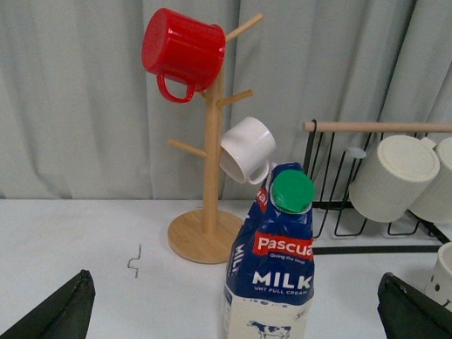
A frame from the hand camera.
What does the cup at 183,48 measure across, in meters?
It's about 0.089 meters across.
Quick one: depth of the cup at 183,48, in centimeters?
Looks like 34.9 centimeters.
